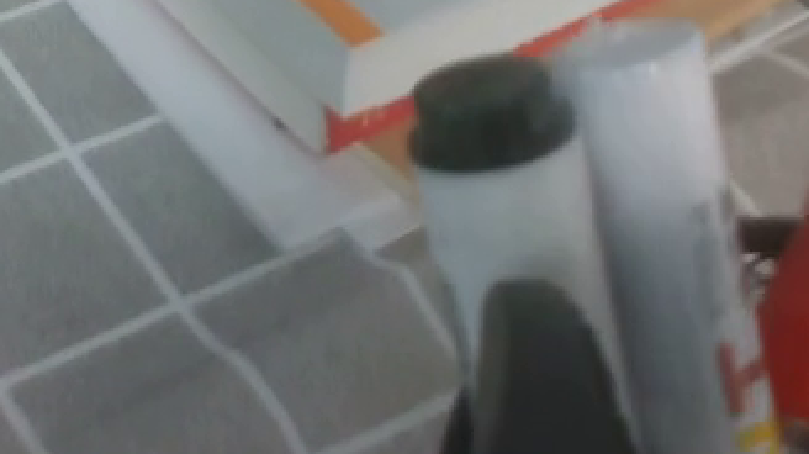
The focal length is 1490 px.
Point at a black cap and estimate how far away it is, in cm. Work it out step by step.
Pixel: (489, 114)
Edges: (419, 123), (565, 102)
Span in pixels = √((565 − 419)² + (123 − 102)²) = 148 px
Physical span ≈ 1.3 cm
Distance = focal length × physical span ÷ span in pixels = 1490 × 1.3 ÷ 148 = 13.1 cm
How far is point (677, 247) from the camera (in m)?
0.138
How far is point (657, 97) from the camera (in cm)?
13.5
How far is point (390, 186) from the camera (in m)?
0.313
